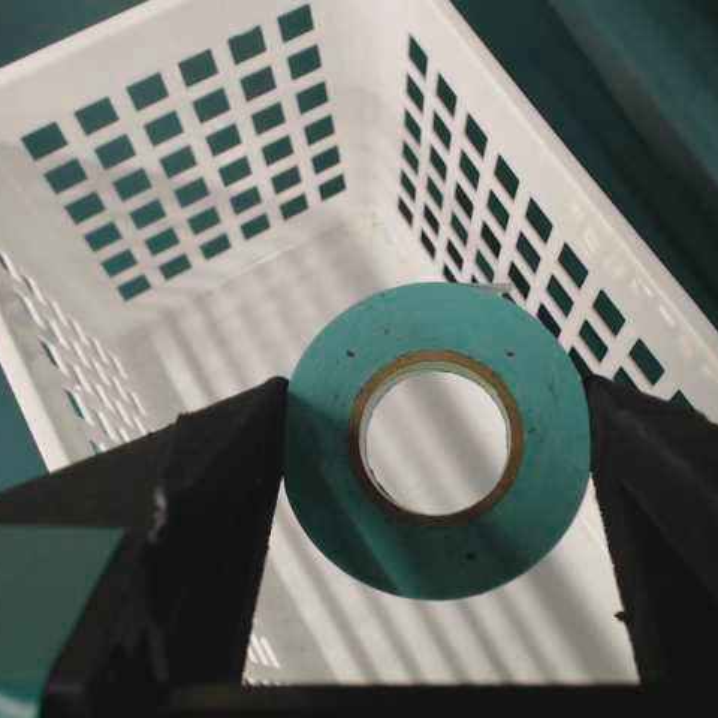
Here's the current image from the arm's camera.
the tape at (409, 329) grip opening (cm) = 4.6
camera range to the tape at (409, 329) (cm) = 16.1
